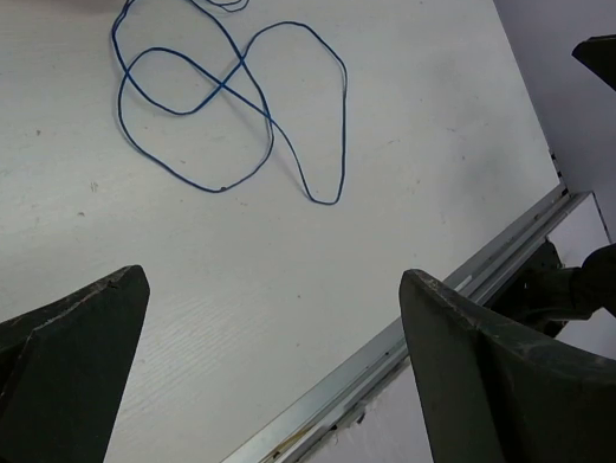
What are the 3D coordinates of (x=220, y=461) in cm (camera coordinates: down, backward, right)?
(15.5, -31.2, -5.9)

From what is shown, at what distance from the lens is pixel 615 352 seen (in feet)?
2.355

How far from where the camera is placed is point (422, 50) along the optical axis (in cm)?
54.7

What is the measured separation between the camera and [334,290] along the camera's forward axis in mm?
400

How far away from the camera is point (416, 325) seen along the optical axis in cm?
13.0

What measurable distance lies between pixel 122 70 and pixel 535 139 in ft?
1.960

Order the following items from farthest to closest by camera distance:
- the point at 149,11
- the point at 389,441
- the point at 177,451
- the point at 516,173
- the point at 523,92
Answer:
the point at 523,92 → the point at 516,173 → the point at 389,441 → the point at 149,11 → the point at 177,451

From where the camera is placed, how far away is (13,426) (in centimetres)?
7.8

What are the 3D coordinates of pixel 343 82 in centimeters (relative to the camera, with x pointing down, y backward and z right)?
(-14.5, -45.2, 3.4)

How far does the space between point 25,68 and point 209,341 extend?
0.693 feet

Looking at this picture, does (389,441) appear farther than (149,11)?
Yes

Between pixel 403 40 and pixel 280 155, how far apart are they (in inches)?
9.63

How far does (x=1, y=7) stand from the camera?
0.271 meters

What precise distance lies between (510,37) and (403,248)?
1.607ft

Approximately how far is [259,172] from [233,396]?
0.559ft

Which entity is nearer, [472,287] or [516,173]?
[472,287]

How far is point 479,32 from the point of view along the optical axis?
0.642 m

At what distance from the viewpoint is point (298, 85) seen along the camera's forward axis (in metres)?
0.415

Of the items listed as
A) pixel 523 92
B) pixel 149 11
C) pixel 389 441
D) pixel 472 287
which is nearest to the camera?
pixel 149 11

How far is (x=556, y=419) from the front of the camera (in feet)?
0.206

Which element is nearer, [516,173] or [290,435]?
[290,435]

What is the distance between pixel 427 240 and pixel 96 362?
1.373 ft

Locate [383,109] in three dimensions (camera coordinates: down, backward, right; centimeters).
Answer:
(-12.6, -48.4, 7.8)
